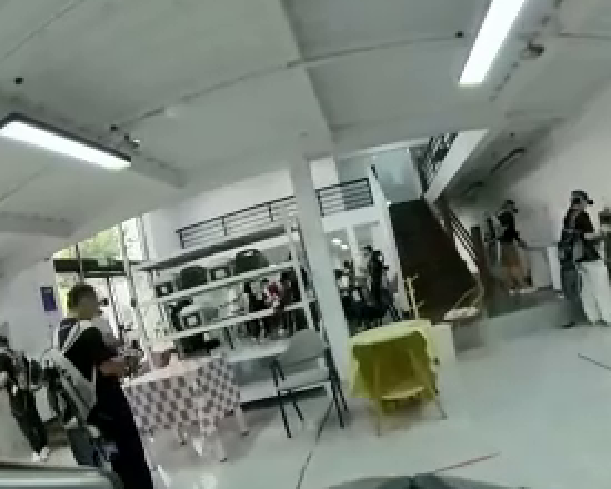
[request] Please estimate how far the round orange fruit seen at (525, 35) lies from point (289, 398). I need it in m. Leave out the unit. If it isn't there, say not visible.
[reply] not visible
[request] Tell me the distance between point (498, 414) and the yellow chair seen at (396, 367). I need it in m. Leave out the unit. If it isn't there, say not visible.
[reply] 0.81
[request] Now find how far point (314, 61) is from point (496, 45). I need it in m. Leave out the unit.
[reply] 1.27
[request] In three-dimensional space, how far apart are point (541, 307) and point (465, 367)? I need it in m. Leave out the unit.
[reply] 1.43
